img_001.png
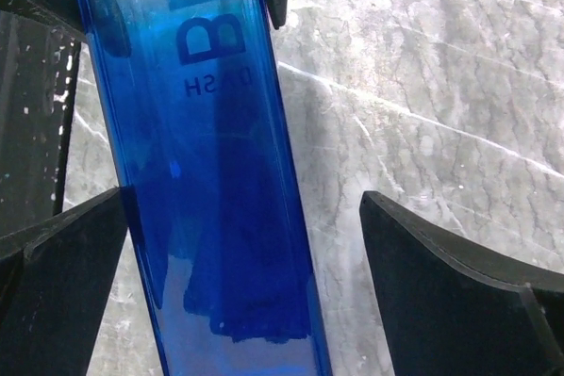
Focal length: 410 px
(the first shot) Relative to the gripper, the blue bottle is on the left.
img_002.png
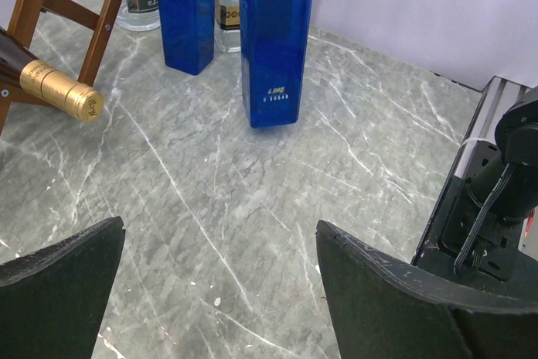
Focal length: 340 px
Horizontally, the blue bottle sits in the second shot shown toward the left.
